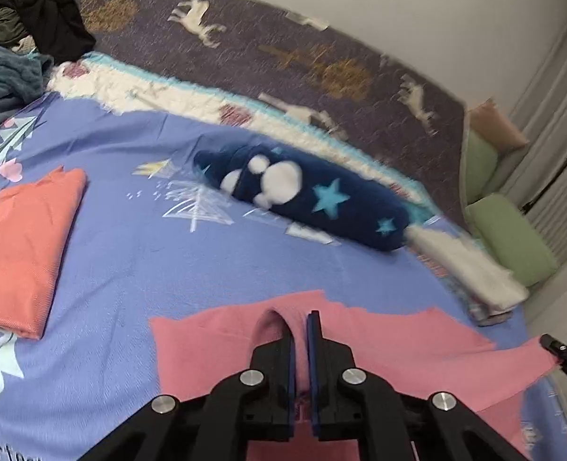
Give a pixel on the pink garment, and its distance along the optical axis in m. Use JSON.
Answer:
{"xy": [221, 341], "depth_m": 0.210}

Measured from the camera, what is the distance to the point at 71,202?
1.059 feet

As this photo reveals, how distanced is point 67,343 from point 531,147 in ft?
6.462

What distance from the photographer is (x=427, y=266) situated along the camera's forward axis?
481 millimetres

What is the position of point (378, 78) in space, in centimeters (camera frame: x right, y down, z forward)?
(38.6, -64.2, 105.3)

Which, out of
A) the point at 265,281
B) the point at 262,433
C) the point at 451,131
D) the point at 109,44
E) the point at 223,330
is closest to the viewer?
the point at 262,433

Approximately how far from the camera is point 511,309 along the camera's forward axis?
44.2cm

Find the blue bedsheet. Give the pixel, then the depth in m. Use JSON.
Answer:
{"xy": [127, 242], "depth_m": 0.296}

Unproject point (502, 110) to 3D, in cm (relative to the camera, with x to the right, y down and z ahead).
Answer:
(132.4, -77.3, 129.5)

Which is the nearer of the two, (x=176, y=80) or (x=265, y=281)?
(x=265, y=281)

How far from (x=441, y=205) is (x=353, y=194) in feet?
2.717

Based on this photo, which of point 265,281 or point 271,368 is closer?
point 271,368

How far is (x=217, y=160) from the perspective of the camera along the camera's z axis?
18.19 inches

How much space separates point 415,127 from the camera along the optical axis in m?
1.106

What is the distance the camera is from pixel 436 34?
103.3cm

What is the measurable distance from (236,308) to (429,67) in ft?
4.823

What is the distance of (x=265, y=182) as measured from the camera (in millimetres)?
452

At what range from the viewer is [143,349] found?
200mm

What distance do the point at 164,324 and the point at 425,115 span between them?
1.317 meters
